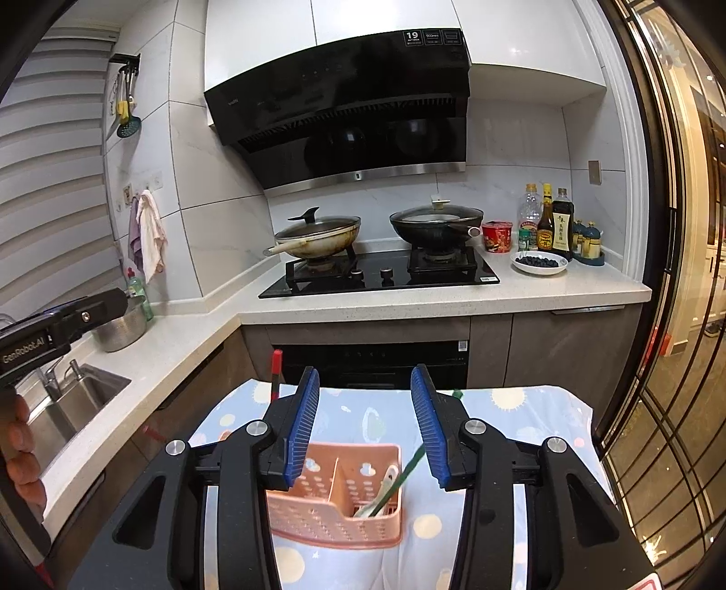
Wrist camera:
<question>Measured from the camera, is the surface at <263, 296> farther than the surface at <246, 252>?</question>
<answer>no</answer>
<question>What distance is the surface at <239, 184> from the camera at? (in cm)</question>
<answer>102.4 cm</answer>
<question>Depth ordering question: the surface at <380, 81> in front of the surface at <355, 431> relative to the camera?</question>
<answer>no</answer>
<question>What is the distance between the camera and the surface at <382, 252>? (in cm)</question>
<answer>119.6 cm</answer>
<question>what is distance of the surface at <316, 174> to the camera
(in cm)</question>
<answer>109.5 cm</answer>
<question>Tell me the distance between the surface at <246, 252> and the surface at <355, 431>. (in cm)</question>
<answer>92.8 cm</answer>
